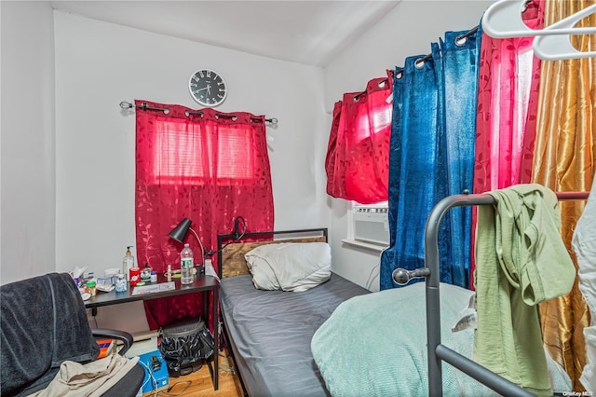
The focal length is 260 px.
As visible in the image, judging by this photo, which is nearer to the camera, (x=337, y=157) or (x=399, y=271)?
(x=399, y=271)

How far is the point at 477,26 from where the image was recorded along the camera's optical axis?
1.32 meters

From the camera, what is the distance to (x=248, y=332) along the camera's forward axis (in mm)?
1473

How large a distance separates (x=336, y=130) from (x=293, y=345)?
179cm

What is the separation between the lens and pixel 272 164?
263 cm

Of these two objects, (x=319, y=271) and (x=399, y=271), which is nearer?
(x=399, y=271)

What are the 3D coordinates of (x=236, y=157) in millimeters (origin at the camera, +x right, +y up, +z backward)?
(-574, 384, -2414)

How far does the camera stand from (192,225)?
2260mm

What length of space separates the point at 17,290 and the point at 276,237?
1791mm

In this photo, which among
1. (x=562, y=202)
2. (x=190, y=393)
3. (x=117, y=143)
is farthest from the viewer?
(x=117, y=143)

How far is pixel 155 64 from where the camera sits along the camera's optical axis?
2.21 metres

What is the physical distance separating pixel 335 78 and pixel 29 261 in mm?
2739

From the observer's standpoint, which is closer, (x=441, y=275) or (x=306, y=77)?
(x=441, y=275)

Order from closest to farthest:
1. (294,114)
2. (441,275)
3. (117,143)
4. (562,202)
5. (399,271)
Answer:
(399,271) < (562,202) < (441,275) < (117,143) < (294,114)

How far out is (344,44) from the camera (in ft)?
7.91

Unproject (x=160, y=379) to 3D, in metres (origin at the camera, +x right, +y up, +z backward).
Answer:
(-0.92, -1.21, -1.74)

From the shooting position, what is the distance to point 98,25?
80.4 inches

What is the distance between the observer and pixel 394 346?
0.88m

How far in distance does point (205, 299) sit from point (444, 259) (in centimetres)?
192

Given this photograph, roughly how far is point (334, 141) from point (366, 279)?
1270mm

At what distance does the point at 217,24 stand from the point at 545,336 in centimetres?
274

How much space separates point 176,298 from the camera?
2.22m

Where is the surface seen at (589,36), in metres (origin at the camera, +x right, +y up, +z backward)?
(1.07, 0.59, -0.96)
